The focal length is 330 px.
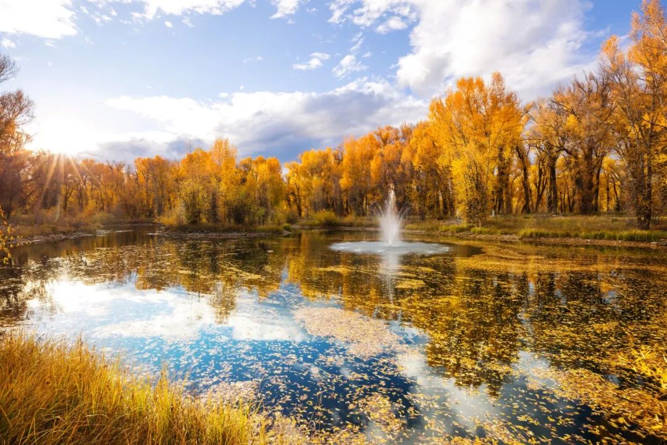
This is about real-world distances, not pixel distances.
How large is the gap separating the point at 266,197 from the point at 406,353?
101 feet

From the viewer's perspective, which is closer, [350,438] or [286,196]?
[350,438]

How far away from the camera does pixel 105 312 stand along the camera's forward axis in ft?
26.1

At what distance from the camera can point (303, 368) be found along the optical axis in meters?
5.11

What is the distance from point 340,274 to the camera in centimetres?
1252

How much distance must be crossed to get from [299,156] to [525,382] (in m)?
49.6

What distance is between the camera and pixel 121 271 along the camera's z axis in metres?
13.3

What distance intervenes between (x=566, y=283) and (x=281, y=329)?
362 inches

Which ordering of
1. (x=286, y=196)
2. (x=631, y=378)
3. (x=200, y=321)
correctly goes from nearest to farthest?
(x=631, y=378)
(x=200, y=321)
(x=286, y=196)

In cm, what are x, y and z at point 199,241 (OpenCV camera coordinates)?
(-1026, 149, 2516)

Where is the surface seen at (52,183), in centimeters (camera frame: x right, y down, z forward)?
(-3277, -451, 3828)

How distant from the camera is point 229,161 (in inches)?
1316

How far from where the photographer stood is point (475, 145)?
25828 millimetres

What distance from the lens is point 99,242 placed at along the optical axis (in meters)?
25.4

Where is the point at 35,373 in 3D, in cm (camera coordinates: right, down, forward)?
(-310, 157, 341)

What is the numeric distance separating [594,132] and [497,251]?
14.0 metres

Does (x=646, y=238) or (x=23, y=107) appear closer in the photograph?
(x=646, y=238)

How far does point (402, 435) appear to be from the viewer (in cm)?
353

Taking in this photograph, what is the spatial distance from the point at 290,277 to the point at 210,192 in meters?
22.0

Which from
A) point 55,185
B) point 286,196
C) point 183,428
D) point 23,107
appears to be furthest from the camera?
point 286,196

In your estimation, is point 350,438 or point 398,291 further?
point 398,291

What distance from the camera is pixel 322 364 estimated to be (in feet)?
17.2

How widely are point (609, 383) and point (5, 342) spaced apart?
815 cm
